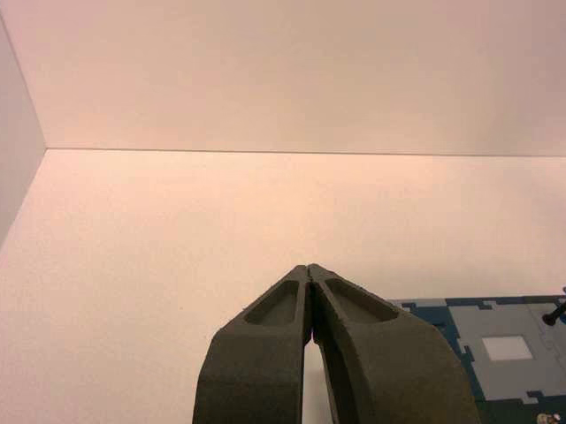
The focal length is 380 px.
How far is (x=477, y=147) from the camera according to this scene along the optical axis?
0.75m

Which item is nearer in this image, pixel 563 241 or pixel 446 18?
pixel 446 18

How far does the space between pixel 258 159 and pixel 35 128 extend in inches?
13.86

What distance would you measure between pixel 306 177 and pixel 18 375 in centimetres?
47.1

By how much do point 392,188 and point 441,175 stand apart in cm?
11.5

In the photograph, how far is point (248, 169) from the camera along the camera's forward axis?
654 mm

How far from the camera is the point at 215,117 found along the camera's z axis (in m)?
0.63

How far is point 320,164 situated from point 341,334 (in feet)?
2.00

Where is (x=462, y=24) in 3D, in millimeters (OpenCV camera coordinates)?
(269, -283, 574)

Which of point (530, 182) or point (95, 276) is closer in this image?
point (95, 276)

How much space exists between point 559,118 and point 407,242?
0.43m

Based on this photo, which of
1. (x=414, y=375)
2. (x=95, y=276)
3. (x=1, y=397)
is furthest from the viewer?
(x=95, y=276)

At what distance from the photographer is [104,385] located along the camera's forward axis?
1.314ft

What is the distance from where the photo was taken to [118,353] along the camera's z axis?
424 mm

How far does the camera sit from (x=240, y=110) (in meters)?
0.62

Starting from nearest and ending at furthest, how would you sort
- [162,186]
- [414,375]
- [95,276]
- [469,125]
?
[414,375] < [95,276] < [162,186] < [469,125]

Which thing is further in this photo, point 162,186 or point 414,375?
point 162,186

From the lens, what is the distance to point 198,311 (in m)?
0.47

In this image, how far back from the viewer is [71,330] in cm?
43.4

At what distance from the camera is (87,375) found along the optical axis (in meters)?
0.41

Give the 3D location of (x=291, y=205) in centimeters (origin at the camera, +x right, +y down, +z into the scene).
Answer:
(1.3, -1.0, 60.9)

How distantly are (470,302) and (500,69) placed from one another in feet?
1.41

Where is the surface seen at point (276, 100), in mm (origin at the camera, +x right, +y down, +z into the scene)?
(-11, -181, 620)
